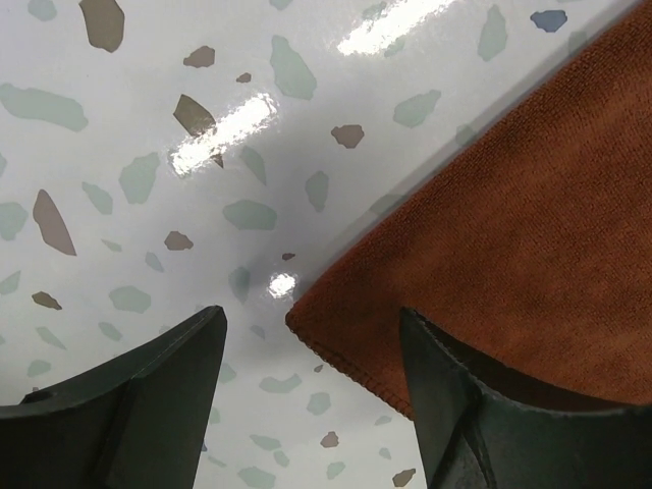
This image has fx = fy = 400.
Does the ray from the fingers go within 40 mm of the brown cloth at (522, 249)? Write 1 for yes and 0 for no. 0
